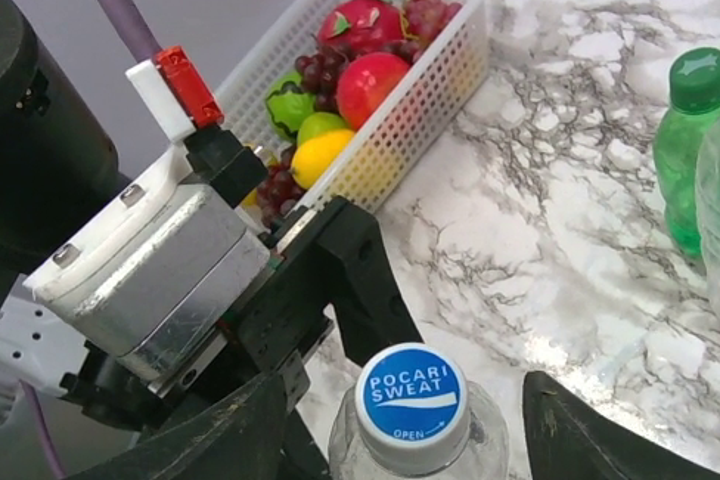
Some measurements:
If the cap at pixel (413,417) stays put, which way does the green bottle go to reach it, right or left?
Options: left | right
left
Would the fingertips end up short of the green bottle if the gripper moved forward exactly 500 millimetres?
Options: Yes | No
No
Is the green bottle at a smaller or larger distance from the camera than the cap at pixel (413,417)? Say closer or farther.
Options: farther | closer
farther
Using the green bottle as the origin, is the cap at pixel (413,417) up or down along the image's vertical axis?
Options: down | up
down
